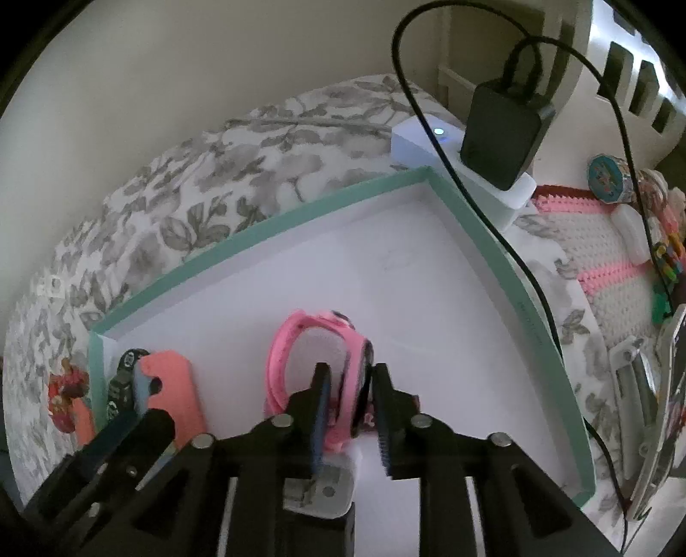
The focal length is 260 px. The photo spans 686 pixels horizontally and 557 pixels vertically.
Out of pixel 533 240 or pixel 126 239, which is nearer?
pixel 533 240

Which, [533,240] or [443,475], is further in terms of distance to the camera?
[533,240]

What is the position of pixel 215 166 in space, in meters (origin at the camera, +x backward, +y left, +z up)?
(-0.241, 0.135, 0.122)

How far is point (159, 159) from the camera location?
0.940ft

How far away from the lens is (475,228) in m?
0.139

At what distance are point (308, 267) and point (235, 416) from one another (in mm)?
103

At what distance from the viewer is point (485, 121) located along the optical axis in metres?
0.117

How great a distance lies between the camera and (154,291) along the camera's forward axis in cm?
15.3

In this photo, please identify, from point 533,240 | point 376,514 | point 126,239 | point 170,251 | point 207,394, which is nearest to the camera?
point 376,514

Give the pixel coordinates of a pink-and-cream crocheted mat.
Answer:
(592,240)

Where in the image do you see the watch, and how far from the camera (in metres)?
[352, 378], 0.107 metres

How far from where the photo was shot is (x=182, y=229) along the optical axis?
0.199 metres

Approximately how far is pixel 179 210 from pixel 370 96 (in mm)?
252

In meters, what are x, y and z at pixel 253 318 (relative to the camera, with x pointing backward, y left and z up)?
(-0.155, 0.056, -0.024)

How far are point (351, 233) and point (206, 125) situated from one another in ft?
1.108

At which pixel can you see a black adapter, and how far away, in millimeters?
[502,133], 114 millimeters

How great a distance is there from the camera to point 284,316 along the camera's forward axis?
6.05 inches

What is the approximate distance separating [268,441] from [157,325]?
155mm

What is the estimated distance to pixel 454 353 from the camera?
5.16 inches

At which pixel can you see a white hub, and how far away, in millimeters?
(425,143), 173 millimeters

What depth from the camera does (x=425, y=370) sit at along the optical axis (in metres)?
0.130
